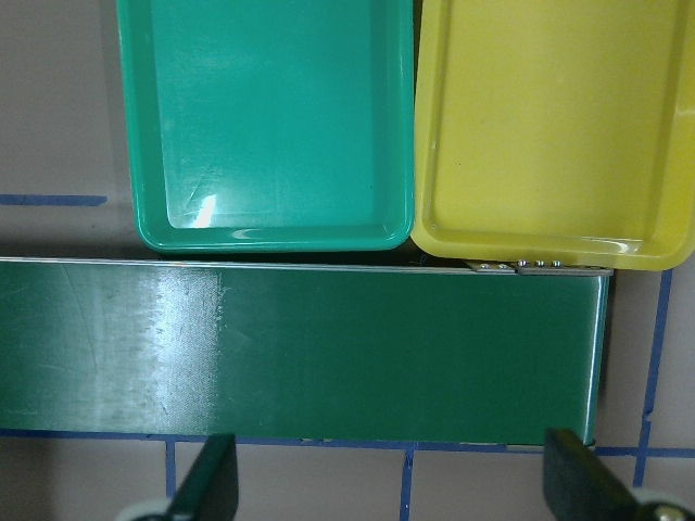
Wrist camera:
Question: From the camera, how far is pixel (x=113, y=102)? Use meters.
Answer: 0.468 meters, roughly.

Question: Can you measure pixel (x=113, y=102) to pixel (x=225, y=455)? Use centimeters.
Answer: Around 43.2 centimeters, point to point.

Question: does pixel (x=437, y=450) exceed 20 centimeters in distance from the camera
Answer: Yes

